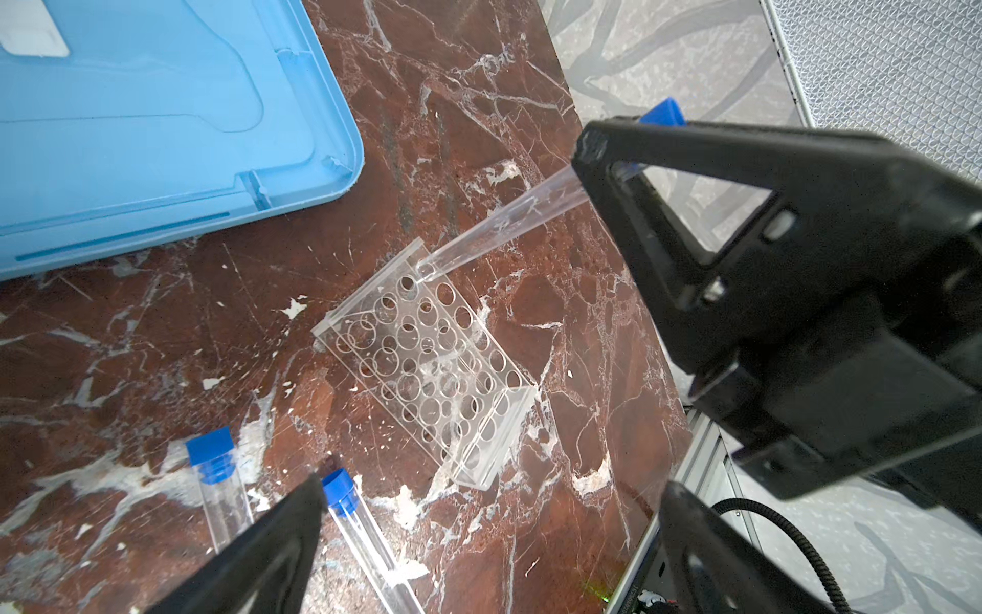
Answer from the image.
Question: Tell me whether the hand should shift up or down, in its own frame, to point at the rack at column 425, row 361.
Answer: Down.

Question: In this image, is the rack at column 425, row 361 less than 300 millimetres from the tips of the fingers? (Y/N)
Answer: Y.

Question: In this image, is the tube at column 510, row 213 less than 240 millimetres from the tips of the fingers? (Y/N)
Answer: Y.

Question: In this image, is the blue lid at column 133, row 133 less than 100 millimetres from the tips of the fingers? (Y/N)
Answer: N.

